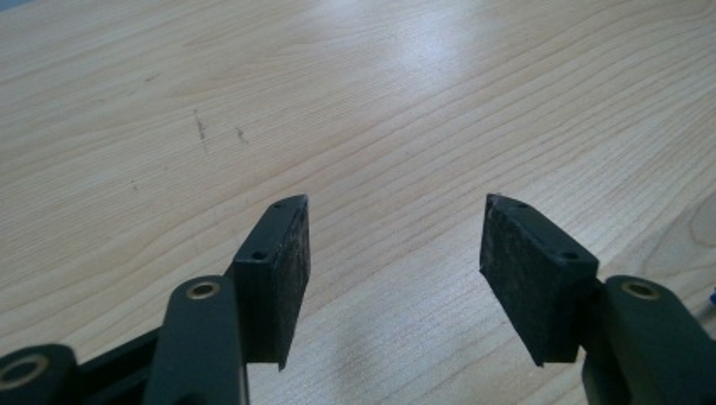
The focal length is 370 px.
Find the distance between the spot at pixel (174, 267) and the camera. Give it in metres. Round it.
0.17m
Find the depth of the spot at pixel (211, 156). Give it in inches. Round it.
8in
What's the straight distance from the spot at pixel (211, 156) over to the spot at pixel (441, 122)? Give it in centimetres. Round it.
13cm
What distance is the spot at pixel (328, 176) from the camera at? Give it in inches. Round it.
7in
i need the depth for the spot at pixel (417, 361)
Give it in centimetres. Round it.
13cm
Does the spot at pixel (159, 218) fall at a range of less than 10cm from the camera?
no
